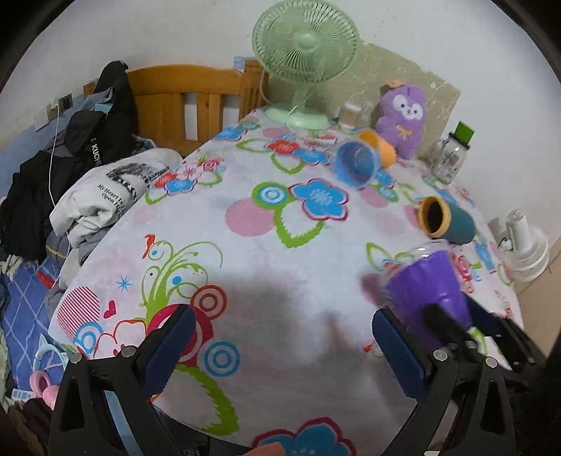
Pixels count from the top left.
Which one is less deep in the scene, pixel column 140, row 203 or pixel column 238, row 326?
pixel column 238, row 326
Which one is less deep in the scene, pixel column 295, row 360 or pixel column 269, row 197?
pixel column 295, row 360
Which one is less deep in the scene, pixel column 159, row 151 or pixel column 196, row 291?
pixel column 196, row 291
